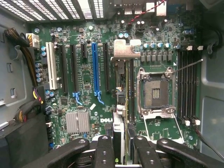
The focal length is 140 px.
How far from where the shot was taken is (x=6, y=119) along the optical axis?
7.56 inches

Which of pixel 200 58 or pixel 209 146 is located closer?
pixel 209 146

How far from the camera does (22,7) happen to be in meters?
0.190

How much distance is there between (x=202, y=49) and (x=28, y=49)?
0.326 meters

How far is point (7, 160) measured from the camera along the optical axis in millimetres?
159

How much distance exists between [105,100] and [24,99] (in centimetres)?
14.3

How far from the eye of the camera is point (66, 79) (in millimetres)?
264

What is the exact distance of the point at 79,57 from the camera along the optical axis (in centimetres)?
26.2

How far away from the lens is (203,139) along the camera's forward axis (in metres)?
0.243

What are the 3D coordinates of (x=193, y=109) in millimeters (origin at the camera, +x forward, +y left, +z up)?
(275, -165, -49)

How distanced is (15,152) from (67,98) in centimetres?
12.1

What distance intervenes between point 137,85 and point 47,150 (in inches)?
8.26

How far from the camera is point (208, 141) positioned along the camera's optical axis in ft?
0.860

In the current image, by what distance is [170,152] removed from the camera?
0.093 m

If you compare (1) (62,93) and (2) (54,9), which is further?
(1) (62,93)

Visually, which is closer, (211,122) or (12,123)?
(12,123)

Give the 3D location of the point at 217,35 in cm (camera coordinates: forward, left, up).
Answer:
(22.8, -17.8, 8.5)
